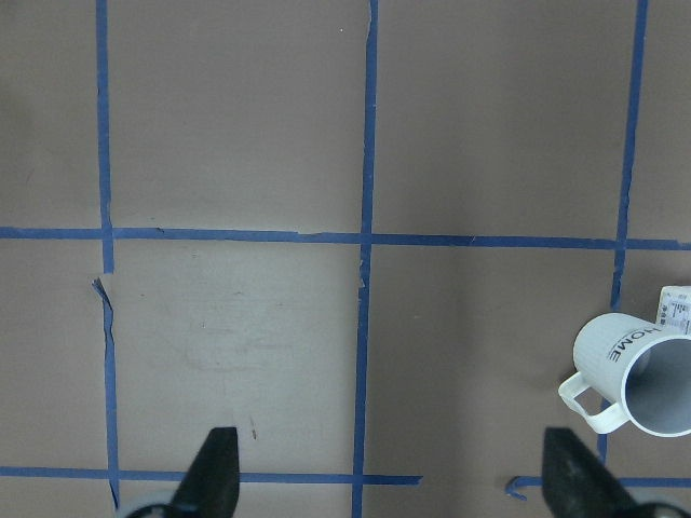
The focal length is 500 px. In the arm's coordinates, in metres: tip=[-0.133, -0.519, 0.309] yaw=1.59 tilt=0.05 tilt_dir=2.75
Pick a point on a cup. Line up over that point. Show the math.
Cup: at (629, 358)
Where the gripper would land: (357, 298)
Error right in the image ~ 0.213 m
Error up in the image ~ -0.041 m
Image right, in the arm's axes = (cos(yaw), sin(yaw)) = (cos(1.59), sin(1.59)) = (-0.019, 1.000)
Image up, in the arm's axes = (-sin(yaw), cos(yaw)) = (-1.000, -0.019)
Move = error right * image right + error up * image up = 0.213 * (-0.019, 1.000) + (-0.041) * (-1.000, -0.019) = (0.037, 0.214) m
Goal = tip + move = (-0.133, -0.519) + (0.037, 0.214) = (-0.096, -0.305) m
Length of the move = sqrt(0.037**2 + 0.214**2) = 0.217 m
Lined up before the move (within 0.02 m)? 0.217 >= 0.02, so no
